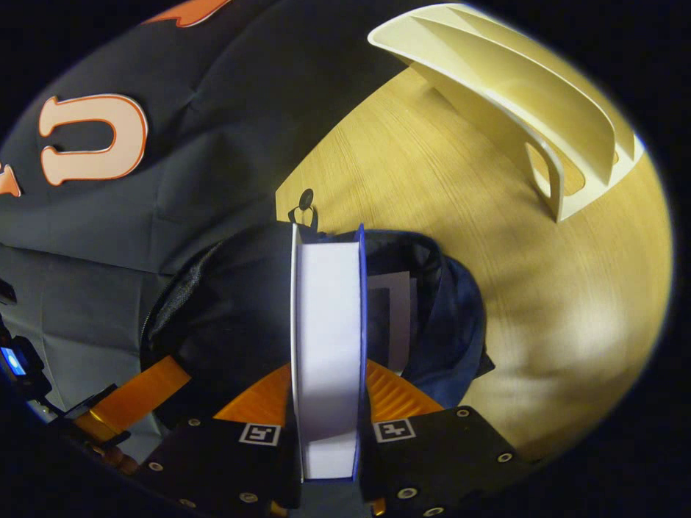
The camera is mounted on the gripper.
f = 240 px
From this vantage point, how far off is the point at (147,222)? 46.1 centimeters
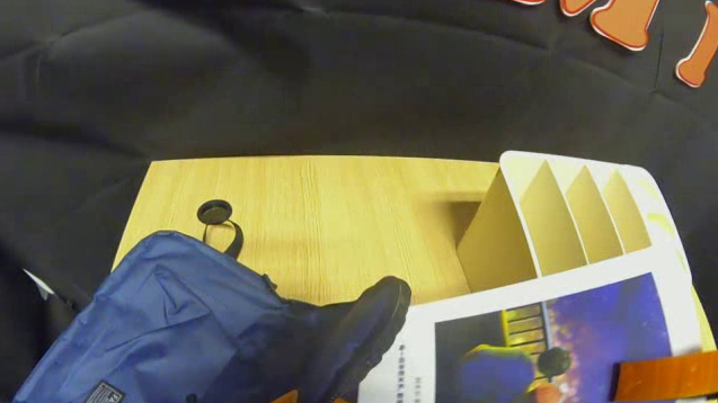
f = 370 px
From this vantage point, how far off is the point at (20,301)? 47.0 centimeters
